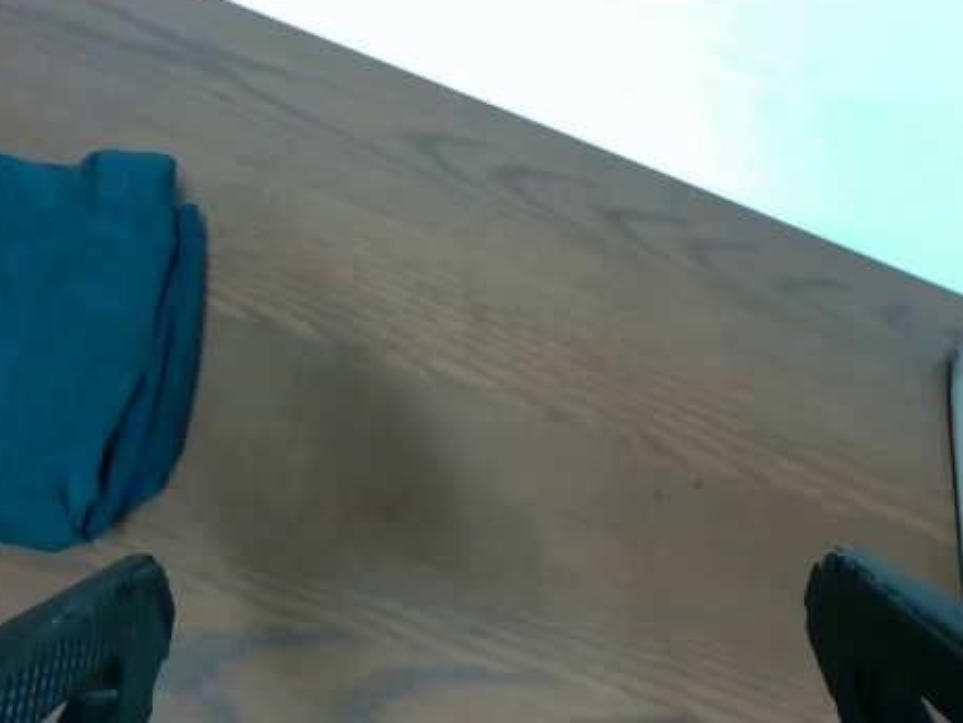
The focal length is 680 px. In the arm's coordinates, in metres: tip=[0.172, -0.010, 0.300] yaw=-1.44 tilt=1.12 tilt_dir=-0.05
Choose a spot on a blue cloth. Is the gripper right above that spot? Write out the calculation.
Blue cloth: at (11, 266)
Spot straight below the gripper: below the picture
Error right in the picture ~ -0.197 m
Error up in the picture ~ 0.239 m
Picture right, in the arm's axes = (cos(yaw), sin(yaw)) = (cos(-1.44), sin(-1.44)) = (0.130, -0.991)
Picture up, in the arm's axes = (-sin(yaw), cos(yaw)) = (0.991, 0.130)
Move = error right * picture right + error up * picture up = -0.197 * (0.130, -0.991) + 0.239 * (0.991, 0.130) = (0.211, 0.226) m
Target = tip + move = (0.172, -0.010) + (0.211, 0.226) = (0.383, 0.216) m
Distance to move = sqrt(0.211**2 + 0.226**2) = 0.309 m
Lined up (within 0.02 m)? 0.309 >= 0.02, so no
